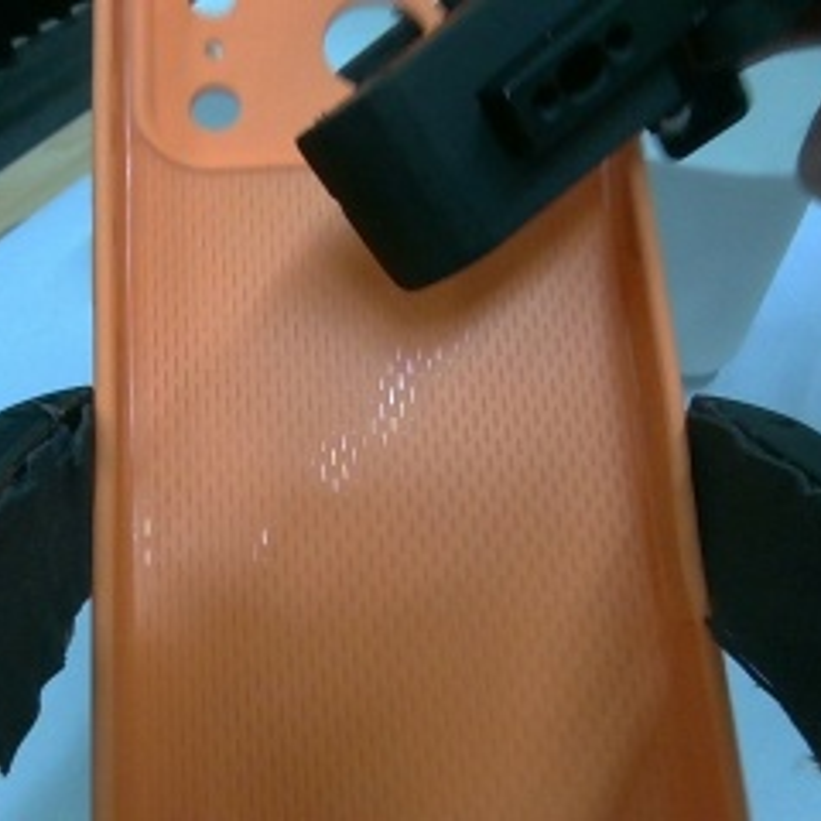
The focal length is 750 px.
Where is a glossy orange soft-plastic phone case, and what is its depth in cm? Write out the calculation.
Location: (405, 644)
Edges: (100, 410), (679, 410)
Apparent size = 679 − 100 = 579 px
Actual size ≈ 6.9 cm
Distance = focal length × actual size / apparent size = 750 × 6.9 / 579 = 8.9 cm
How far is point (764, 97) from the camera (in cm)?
27.1
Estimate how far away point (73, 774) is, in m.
0.220
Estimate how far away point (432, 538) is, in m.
0.090
